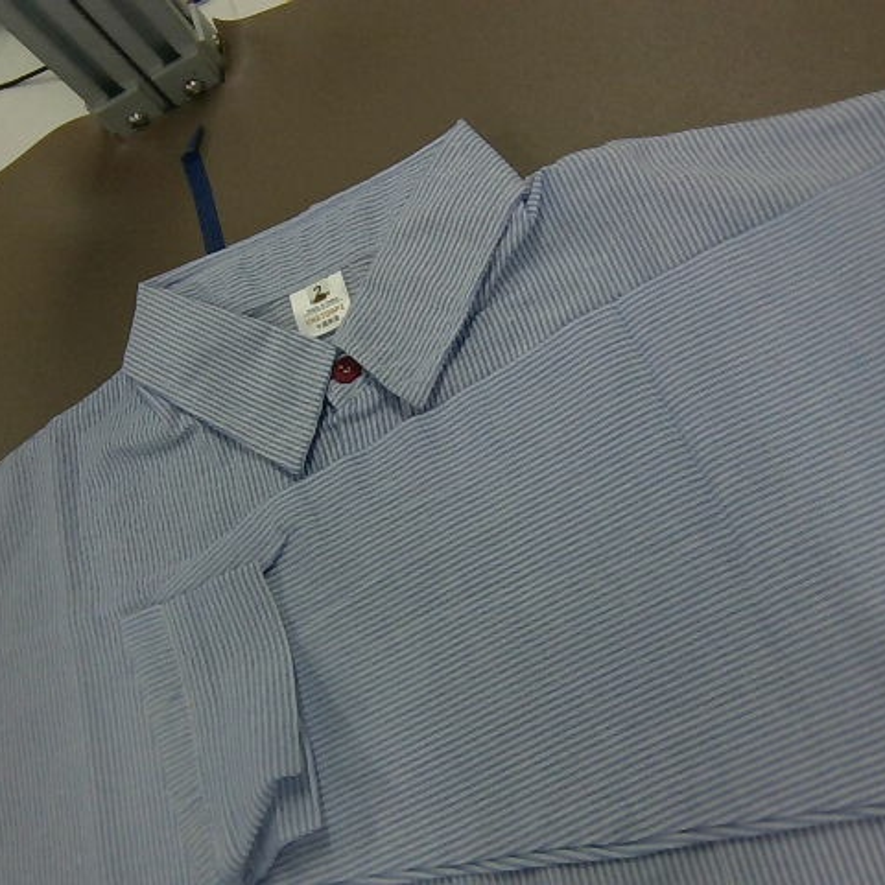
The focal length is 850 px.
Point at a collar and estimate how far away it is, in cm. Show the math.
Position in the image: (428, 216)
Endpoints: (174, 401), (503, 234)
Apparent size = sqrt((503 - 174)^2 + (401 - 234)^2) = 369 px
Real size ≈ 15.7 cm
Depth = focal length * real size / apparent size = 850 * 15.7 / 369 = 36.2 cm
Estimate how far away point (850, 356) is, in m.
0.28
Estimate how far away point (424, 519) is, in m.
0.32
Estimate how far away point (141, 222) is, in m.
0.42
